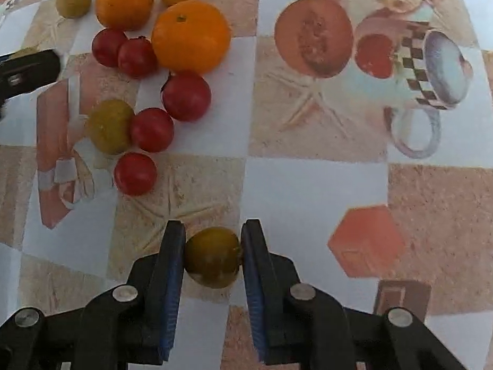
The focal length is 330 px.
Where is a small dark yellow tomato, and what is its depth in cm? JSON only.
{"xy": [213, 257], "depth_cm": 11.0}
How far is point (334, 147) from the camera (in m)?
0.137
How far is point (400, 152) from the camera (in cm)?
12.8
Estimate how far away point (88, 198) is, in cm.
16.5
